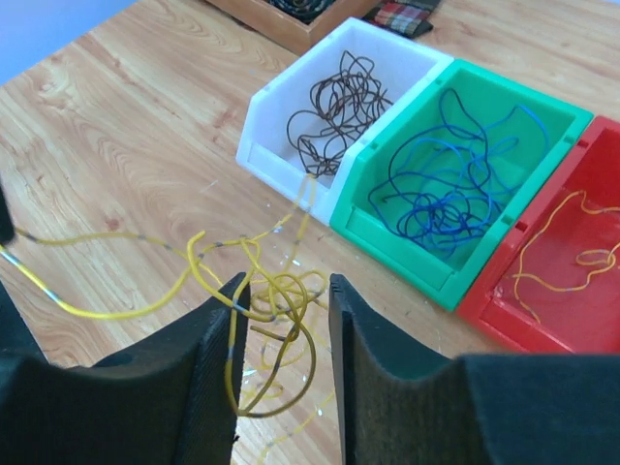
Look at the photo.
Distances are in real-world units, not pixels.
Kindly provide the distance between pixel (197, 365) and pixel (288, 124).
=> 36.1 cm
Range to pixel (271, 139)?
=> 40.8 cm
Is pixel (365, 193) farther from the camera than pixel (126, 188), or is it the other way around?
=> pixel (126, 188)
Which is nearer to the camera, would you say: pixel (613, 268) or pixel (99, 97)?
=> pixel (613, 268)
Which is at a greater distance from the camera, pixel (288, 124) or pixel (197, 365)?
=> pixel (288, 124)
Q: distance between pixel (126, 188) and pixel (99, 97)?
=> 17.1 cm
